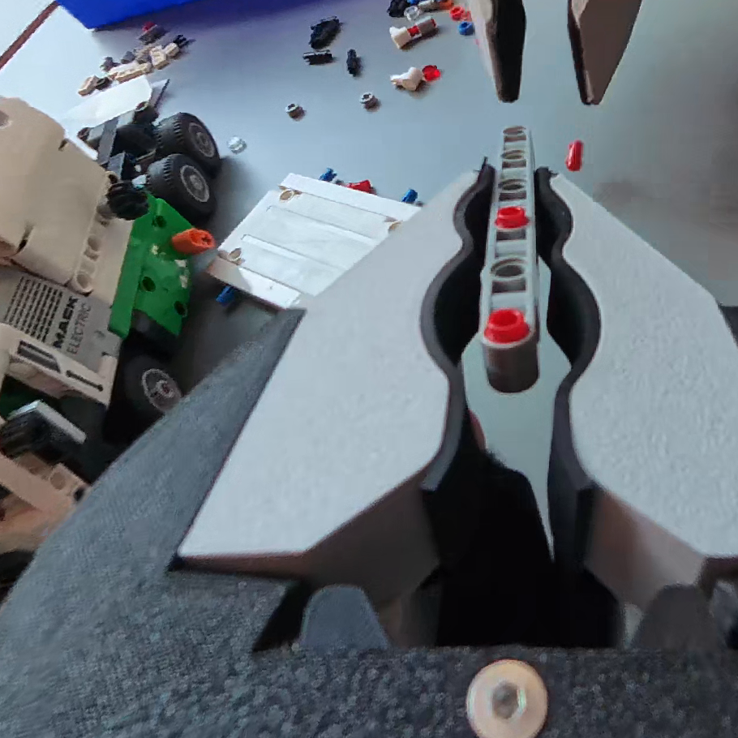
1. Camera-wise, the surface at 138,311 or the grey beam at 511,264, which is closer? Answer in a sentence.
The nearer to the camera, of the surface at 138,311 and the grey beam at 511,264, is the grey beam at 511,264.
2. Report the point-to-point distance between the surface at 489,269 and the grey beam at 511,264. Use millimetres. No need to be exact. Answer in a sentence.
Measured in 3D, the distance from the surface at 489,269 to the grey beam at 511,264 is 4 millimeters.
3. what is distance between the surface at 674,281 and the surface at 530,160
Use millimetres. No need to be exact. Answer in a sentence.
Taking depth into account, the surface at 674,281 and the surface at 530,160 are 52 millimeters apart.
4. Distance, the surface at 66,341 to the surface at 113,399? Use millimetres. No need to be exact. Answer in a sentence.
In the real scene, the surface at 66,341 and the surface at 113,399 are separated by 26 millimeters, point to point.
